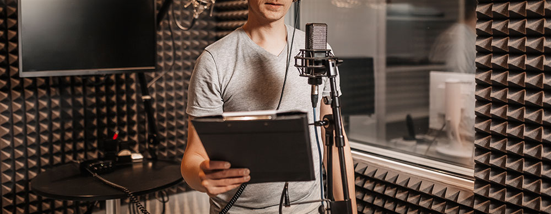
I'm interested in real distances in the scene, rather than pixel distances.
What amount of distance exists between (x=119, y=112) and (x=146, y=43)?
64 cm

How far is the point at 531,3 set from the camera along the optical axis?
5.28 feet

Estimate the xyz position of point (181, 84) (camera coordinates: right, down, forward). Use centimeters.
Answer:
(-69, -17, 341)

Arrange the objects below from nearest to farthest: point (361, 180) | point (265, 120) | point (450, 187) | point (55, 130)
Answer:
point (265, 120) < point (450, 187) < point (361, 180) < point (55, 130)

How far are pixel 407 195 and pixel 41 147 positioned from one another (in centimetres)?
218

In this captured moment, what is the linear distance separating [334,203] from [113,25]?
80.2 inches

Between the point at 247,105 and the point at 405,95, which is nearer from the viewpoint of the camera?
the point at 247,105

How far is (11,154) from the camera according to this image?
2.77 metres

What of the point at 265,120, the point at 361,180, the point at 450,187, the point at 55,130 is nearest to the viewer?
the point at 265,120

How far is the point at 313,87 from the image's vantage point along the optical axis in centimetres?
112

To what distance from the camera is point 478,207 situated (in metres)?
1.88

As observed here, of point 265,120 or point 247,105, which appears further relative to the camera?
point 247,105

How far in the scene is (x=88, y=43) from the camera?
256 centimetres

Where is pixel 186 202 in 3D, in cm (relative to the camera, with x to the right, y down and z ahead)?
(-64, 68, 332)

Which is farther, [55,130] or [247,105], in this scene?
[55,130]

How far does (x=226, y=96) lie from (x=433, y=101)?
1.28 m

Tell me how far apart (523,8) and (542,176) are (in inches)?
23.6

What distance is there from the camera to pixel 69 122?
2957 millimetres

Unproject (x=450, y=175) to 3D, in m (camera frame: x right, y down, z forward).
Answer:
(0.80, 0.31, 2.12)

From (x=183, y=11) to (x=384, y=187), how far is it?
6.25 ft

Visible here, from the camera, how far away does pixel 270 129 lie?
934 millimetres

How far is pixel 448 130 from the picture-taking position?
2207 mm

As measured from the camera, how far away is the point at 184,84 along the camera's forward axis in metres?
3.43
